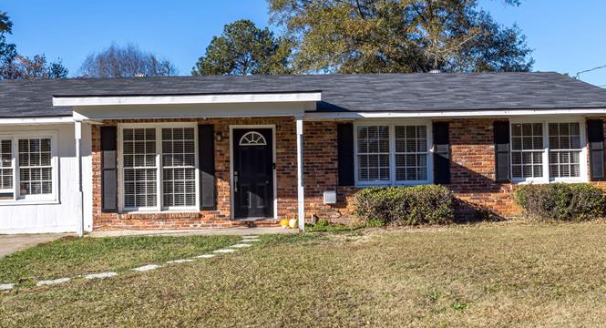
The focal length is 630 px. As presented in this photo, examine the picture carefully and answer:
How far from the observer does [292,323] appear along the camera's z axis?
5.26 meters

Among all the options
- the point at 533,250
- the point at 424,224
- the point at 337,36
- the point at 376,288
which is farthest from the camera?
the point at 337,36

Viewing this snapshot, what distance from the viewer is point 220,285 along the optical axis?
22.6 ft

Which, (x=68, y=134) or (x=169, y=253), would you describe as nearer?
(x=169, y=253)

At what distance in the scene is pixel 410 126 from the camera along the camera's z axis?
1384 centimetres

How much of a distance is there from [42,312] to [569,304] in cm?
479

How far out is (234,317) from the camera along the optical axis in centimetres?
549

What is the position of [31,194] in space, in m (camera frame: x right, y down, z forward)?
(-5.83, 0.65, 13.50)

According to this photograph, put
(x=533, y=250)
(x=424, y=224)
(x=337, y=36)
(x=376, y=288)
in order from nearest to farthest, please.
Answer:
(x=376, y=288) < (x=533, y=250) < (x=424, y=224) < (x=337, y=36)

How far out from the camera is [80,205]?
12309 mm

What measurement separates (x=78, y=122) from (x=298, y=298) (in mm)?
7783

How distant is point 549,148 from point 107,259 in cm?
970

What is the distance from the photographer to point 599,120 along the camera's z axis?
13.7 metres

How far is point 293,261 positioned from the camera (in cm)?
844

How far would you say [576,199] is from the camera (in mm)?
12816

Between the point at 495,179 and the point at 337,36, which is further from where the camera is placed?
the point at 337,36

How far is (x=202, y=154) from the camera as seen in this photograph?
43.5ft

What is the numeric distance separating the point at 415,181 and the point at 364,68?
45.6ft

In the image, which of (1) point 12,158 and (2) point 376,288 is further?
(1) point 12,158

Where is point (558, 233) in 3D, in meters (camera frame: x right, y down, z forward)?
(4.30, 1.17, 10.74)

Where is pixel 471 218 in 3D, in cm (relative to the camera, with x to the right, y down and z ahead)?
(358, 115, 1351)

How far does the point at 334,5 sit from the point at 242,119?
54.3ft

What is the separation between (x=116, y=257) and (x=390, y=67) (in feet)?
65.8
